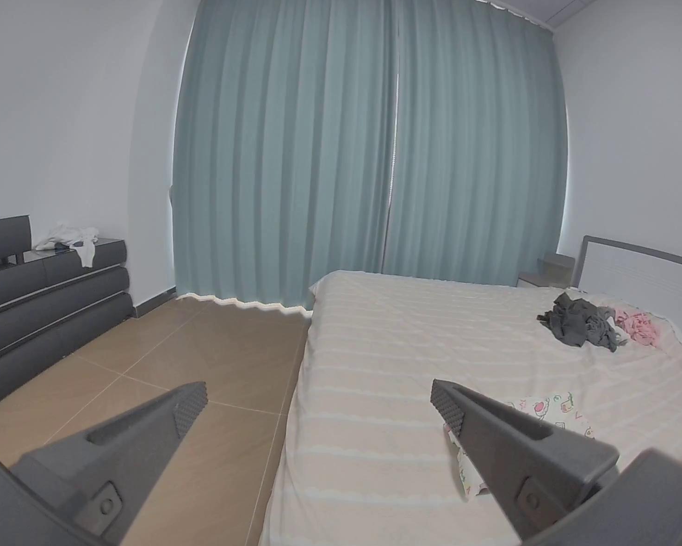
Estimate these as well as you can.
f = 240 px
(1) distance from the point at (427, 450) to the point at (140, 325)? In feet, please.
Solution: Around 6 ft.
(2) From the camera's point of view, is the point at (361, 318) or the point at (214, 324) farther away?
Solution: The point at (214, 324).
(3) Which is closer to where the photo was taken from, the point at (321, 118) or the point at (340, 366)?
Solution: The point at (340, 366).
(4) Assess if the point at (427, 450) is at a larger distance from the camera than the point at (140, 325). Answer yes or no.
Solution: No.
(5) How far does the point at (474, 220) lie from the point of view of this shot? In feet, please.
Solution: Around 6 ft.
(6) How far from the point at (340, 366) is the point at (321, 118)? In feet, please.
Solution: Around 5 ft.
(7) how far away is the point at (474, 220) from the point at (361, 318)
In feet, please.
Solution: Around 5 ft.
